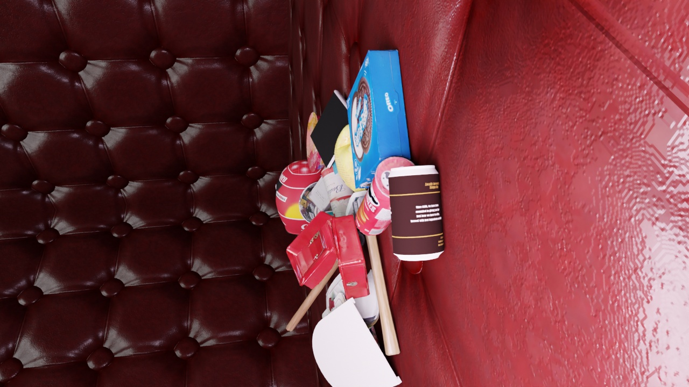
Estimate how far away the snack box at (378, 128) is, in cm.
92.5
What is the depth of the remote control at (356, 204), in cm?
113.4
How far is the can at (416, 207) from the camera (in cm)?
69.7
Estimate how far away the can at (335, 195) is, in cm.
125.1
